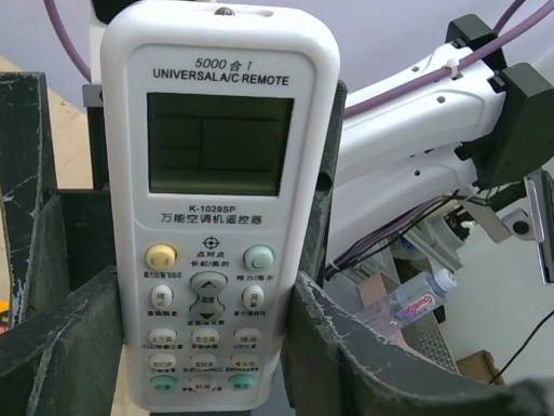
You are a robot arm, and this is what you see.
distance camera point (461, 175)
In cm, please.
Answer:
40.1cm
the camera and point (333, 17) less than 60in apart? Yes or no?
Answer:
yes
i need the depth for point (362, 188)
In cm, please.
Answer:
41.1cm
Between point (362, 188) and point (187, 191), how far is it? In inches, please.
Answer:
12.5in
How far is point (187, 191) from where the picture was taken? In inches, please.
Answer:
4.2in
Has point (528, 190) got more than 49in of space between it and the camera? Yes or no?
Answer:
no
